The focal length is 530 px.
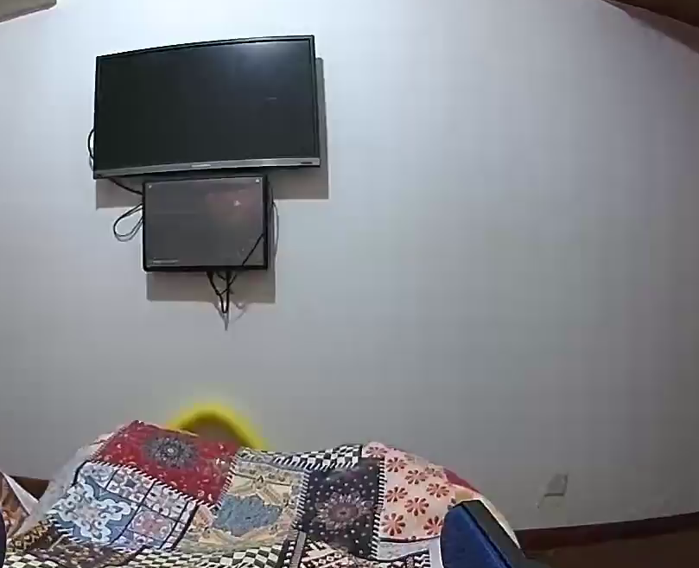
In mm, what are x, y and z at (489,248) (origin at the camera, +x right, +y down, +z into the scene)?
(455, -121, 1688)

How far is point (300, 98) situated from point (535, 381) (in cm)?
117.0

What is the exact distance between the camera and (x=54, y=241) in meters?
1.609

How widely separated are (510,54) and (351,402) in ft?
4.280

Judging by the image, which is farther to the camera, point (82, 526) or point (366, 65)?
point (366, 65)

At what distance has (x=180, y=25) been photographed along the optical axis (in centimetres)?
162.3

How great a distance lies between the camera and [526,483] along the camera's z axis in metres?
1.724

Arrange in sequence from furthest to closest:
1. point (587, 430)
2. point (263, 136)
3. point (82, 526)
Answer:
1. point (587, 430)
2. point (263, 136)
3. point (82, 526)

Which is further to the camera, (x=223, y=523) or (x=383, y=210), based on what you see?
(x=383, y=210)

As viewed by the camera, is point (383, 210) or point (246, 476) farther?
point (383, 210)

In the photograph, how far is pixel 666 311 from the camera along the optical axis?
1731mm

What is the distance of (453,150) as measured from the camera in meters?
1.677

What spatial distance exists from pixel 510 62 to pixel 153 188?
1.268 meters

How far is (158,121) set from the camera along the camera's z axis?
1.556m

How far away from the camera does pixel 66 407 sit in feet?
5.321

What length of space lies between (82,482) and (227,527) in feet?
0.819

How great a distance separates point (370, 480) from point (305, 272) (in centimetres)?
84.8

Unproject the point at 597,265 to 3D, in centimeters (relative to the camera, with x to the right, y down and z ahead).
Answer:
(86.5, -8.7, 171.1)

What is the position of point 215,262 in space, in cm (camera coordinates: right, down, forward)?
(-39.8, -6.8, 156.9)

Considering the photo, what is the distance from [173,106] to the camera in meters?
1.560

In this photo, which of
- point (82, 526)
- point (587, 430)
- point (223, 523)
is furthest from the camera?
point (587, 430)

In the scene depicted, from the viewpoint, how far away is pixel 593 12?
67.21 inches

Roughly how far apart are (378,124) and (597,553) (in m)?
1.700
